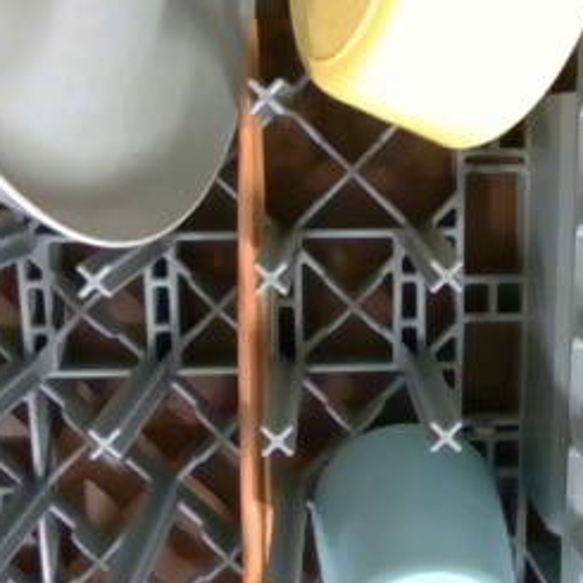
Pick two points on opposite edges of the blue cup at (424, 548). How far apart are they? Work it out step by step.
Physical size ≈ 6.6 cm
Edges: (319, 561), (510, 538)
Size in the image = √((510 − 319)² + (561 − 538)²) = 192 px
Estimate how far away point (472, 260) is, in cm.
32.5
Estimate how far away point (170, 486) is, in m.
0.320
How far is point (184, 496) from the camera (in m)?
0.326
